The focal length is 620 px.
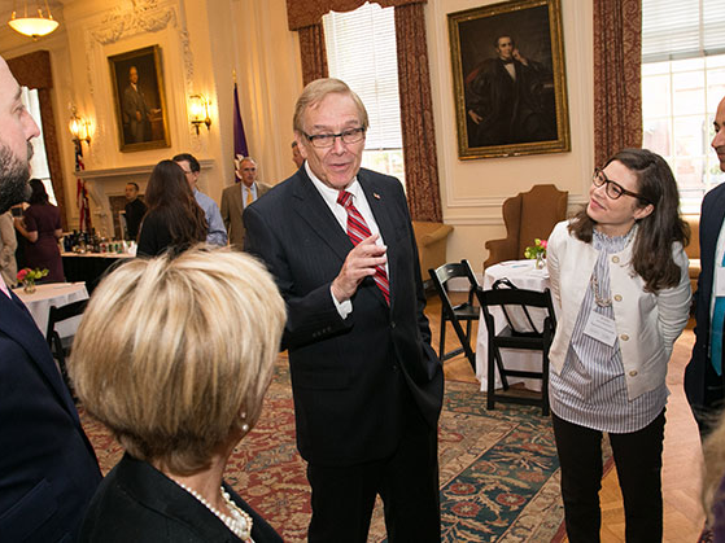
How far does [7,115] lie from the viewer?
1.23m

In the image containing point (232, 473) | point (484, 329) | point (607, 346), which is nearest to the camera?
point (607, 346)

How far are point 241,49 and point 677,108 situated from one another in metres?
6.36

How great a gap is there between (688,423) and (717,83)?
4.39 m

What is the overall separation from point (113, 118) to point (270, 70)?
3290 millimetres

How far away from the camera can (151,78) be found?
402 inches

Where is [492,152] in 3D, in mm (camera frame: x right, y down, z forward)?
(1638, -1503, 7696)

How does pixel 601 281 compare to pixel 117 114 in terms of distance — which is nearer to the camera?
pixel 601 281

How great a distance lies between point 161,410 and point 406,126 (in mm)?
7709

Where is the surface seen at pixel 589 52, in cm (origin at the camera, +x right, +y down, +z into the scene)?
(258, -248, 688)

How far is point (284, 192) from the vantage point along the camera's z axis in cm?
197

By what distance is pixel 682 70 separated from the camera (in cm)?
668

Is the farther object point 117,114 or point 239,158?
point 117,114

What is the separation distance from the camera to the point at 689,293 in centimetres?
203

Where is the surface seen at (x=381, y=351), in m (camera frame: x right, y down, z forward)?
(0.06, 0.25, 1.93)

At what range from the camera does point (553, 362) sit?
2.22 metres

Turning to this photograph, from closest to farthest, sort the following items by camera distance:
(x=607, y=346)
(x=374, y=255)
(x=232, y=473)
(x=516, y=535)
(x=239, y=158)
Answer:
(x=374, y=255) < (x=607, y=346) < (x=516, y=535) < (x=232, y=473) < (x=239, y=158)

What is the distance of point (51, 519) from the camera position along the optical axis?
117 centimetres

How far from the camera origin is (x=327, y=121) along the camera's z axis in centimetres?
191

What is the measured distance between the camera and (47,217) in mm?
6883

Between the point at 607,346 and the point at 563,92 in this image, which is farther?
the point at 563,92

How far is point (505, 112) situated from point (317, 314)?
636 cm

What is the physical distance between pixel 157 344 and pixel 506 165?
7.27m
